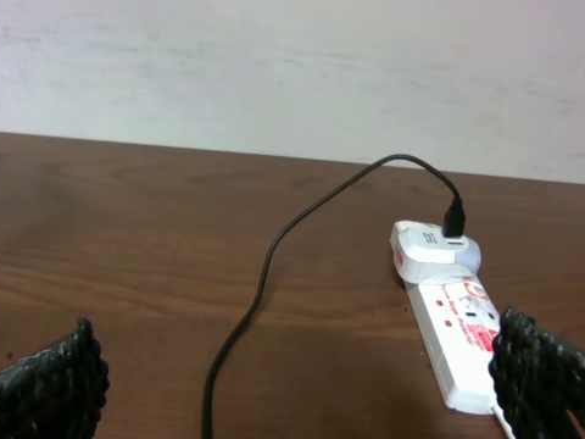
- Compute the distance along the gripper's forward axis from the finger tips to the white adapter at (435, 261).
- Around 20.9 cm
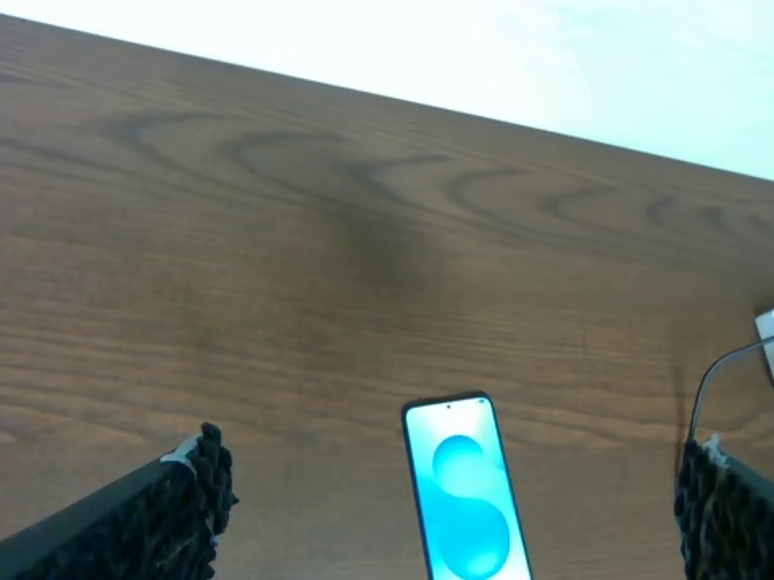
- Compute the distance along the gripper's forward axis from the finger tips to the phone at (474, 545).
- Around 18.8 cm
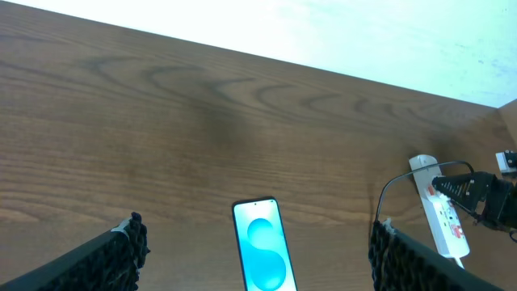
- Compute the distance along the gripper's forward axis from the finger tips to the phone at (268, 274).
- Around 18.8 cm
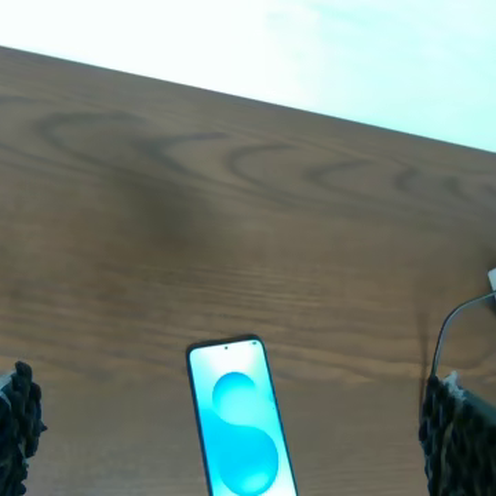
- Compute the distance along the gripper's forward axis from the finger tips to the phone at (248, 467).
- Around 18.8 cm
